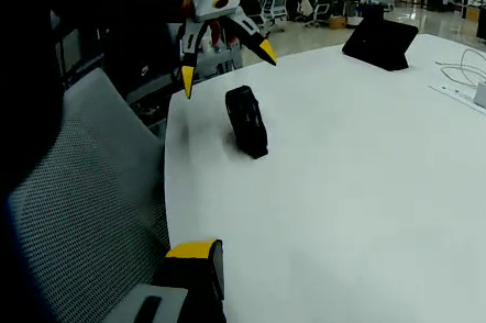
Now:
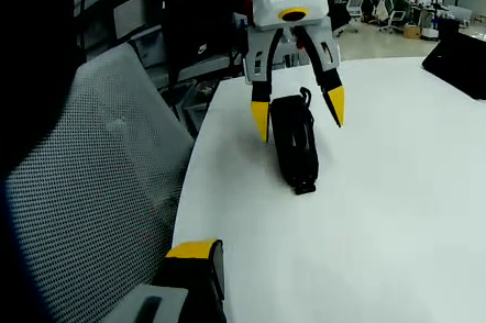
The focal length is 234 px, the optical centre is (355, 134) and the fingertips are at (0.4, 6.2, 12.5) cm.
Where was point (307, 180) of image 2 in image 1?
[260, 148]
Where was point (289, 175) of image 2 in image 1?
[247, 147]
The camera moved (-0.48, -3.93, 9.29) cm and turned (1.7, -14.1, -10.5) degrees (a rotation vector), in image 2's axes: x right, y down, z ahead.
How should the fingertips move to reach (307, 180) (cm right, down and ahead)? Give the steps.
Match in image 1: (260, 148)
Lens distortion: small
With the camera's turn undone = (260, 148) rotated by (-1.7, 14.1, 10.5) degrees = (320, 142)
Shift in y = 142 − 180 = -38 px
Pixels from centre = 142 − 134 = 8 px
Depth = (focal length × move down − pixels from centre × move ahead) ÷ shift = (234 × (-3.93) − 8 × 9.29) ÷ (-38) = (-919.62 − 74.32) ÷ (-38) = -993.94 ÷ (-38) = 26.2 cm
Right of the camera ≈ -5.5 cm
Down from the camera ≈ 5.3 cm
Offset = (right, down, depth) − fingertips = (-5.5, 5.3, 26.2) − (0.4, 6.2, 12.5) = (-5.9, -0.9, 13.7) cm
Would closing now pinch that exact spot? no
